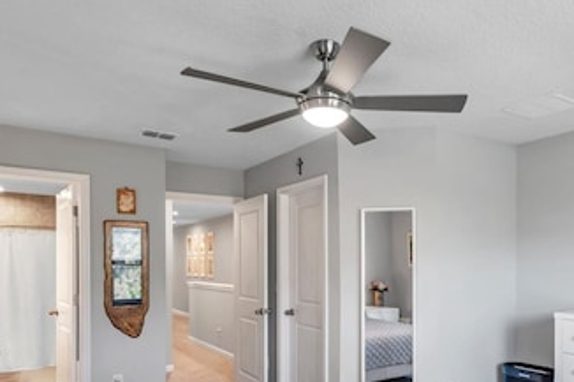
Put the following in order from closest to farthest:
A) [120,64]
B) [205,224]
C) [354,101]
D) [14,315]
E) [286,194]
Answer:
[354,101]
[120,64]
[286,194]
[14,315]
[205,224]

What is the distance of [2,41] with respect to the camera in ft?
8.09

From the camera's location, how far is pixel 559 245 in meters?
3.57

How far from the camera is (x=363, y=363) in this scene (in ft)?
11.4

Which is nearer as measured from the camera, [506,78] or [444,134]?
[506,78]

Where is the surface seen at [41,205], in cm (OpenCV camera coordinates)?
(-323, 26, 659)

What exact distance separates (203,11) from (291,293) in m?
2.86

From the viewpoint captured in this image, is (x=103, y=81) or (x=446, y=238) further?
(x=446, y=238)

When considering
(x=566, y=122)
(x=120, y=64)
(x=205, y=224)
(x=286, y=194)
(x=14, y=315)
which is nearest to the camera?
(x=120, y=64)

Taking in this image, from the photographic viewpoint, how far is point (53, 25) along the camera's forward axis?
2285 millimetres

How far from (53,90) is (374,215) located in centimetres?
231

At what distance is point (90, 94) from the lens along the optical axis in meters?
3.11

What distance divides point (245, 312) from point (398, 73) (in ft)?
10.8

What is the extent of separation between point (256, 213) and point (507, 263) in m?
2.53

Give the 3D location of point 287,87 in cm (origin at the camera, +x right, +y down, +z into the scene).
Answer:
(3, -58, 284)

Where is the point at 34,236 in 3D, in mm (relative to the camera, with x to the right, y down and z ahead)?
(-3303, 672, 6495)

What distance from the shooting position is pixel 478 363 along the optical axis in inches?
139

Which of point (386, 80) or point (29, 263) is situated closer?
point (386, 80)

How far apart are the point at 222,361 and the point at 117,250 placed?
10.9ft

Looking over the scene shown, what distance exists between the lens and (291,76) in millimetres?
2682

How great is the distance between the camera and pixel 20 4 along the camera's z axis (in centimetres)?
213

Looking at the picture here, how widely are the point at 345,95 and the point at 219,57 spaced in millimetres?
737

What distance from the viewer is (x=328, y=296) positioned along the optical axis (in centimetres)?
374
